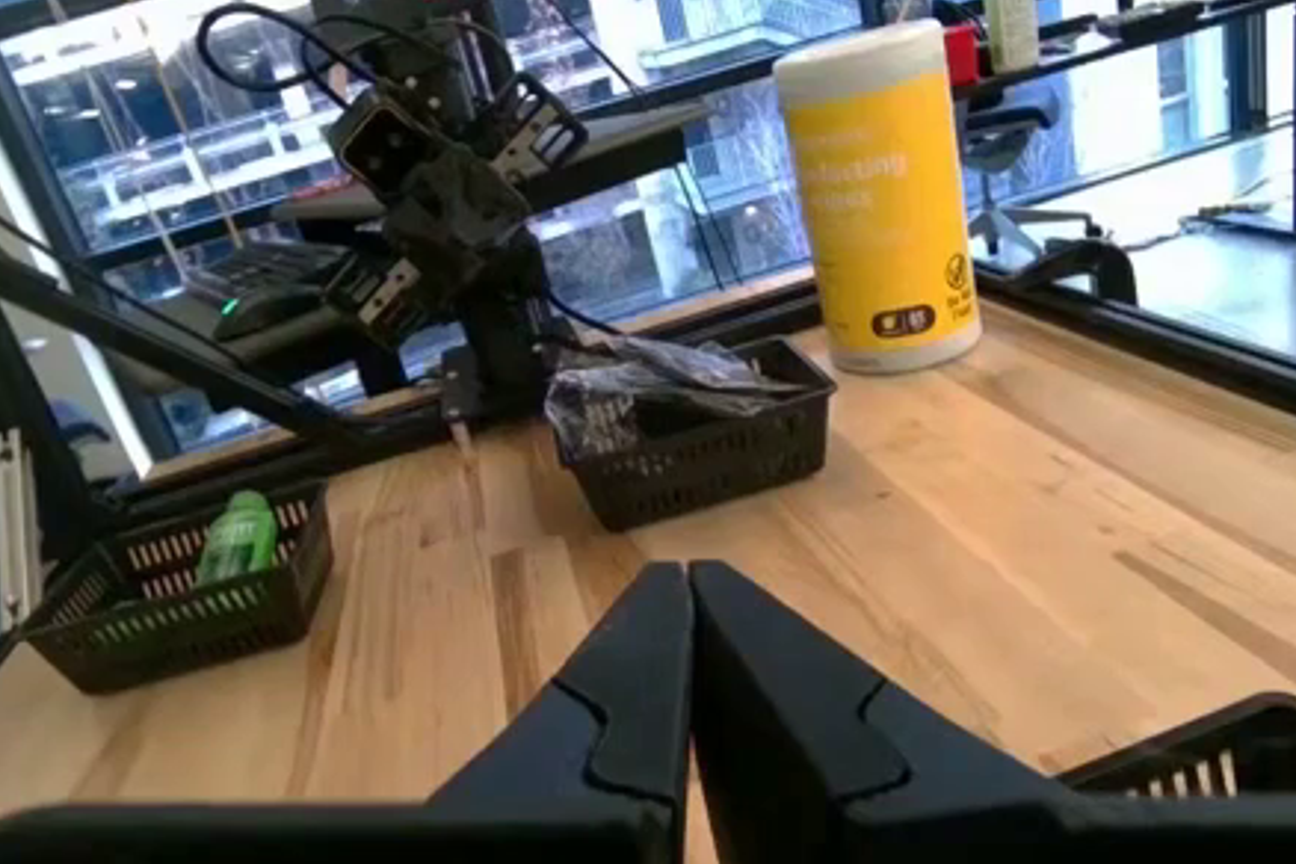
From this photo, how wide is the tall yellow canister @ [862, 84]?
A. 0.07 m
B. 0.14 m
C. 0.10 m
=> C
What's the physical length of the tall yellow canister @ [862, 84]?
A. 0.21 m
B. 0.08 m
C. 0.13 m
=> A
So how far is the basket @ [131, 625] from the tall yellow canister @ [862, 84]?
A. 0.52 m
B. 1.06 m
C. 0.25 m
D. 2.19 m
=> A
